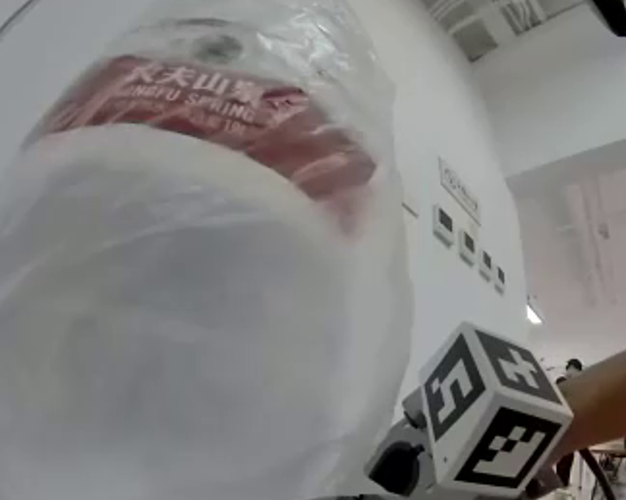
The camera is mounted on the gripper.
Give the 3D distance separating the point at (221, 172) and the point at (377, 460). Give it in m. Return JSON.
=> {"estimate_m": 0.245}
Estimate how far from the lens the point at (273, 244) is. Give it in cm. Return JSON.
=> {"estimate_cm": 12.8}
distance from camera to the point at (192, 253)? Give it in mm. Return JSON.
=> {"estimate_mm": 110}
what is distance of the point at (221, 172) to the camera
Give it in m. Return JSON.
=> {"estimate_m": 0.120}
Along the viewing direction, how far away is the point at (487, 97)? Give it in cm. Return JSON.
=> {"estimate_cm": 172.4}
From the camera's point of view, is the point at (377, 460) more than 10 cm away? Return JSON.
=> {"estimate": true}
